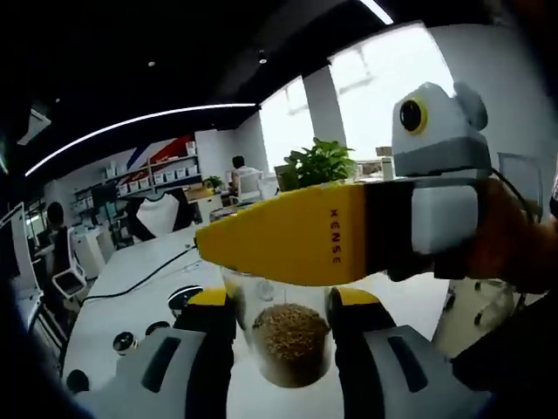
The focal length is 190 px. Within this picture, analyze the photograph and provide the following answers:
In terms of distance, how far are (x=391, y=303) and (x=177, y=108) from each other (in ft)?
13.329

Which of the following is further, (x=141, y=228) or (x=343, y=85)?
(x=343, y=85)

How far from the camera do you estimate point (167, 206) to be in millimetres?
1066

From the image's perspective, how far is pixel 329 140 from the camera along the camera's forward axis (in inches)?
109.11

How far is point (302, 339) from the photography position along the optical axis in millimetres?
72

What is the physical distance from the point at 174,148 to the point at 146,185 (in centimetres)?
131.8

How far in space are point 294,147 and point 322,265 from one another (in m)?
3.742

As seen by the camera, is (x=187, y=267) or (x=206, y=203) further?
(x=206, y=203)

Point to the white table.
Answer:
(132, 280)

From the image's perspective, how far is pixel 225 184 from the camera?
11.680 feet

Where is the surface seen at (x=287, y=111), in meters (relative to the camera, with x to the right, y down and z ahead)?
(0.050, -1.989, 3.399)

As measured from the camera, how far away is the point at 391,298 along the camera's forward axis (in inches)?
10.33

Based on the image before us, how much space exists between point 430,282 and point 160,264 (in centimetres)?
82.4

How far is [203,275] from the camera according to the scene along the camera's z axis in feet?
1.530

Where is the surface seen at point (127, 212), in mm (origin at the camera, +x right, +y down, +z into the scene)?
(-1035, 28, 879)

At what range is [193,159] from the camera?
461.2cm

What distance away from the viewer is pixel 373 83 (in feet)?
6.078

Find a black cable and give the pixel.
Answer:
(148,278)

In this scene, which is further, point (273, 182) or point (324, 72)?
point (324, 72)
